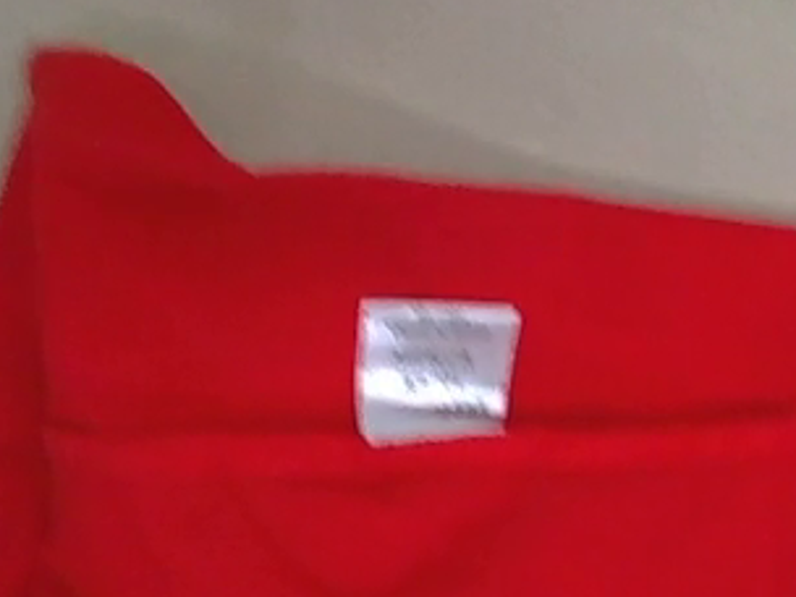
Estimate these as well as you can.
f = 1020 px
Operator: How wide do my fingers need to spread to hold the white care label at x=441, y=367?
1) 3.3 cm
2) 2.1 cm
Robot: 1
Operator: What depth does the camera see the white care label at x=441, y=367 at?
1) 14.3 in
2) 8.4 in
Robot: 2
